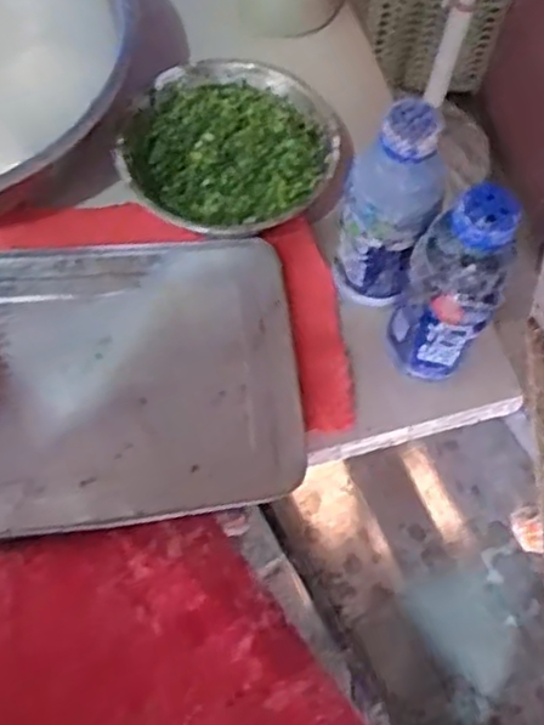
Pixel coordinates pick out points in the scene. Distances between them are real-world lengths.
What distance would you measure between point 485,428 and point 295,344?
359 millimetres

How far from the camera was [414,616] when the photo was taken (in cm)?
85.2

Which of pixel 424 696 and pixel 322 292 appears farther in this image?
pixel 424 696

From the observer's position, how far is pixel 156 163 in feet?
2.270

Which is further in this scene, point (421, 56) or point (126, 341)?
point (421, 56)

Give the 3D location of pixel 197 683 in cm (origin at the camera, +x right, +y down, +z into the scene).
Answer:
(-5.2, 22.3, 58.9)

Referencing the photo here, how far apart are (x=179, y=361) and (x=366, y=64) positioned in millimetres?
421

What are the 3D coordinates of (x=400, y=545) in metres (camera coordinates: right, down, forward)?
(0.141, 0.195, 0.877)

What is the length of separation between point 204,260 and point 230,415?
144mm

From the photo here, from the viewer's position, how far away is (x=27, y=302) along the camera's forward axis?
2.170 ft

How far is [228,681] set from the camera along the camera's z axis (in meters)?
0.594

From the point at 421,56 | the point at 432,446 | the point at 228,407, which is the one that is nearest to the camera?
the point at 228,407

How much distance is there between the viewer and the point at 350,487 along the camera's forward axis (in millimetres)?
893

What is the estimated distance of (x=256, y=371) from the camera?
63.5 cm

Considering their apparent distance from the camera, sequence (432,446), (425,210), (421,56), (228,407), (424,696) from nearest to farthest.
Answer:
(425,210) → (228,407) → (424,696) → (432,446) → (421,56)

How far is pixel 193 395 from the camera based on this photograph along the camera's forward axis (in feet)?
2.059

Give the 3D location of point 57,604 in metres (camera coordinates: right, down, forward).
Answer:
(-0.150, 0.167, 0.584)

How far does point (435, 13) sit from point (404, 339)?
41.83 inches

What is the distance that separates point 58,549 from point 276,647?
0.585 ft

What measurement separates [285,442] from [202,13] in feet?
1.678

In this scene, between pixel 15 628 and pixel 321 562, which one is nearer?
pixel 15 628

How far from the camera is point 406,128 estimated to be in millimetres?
488

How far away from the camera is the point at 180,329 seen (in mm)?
655
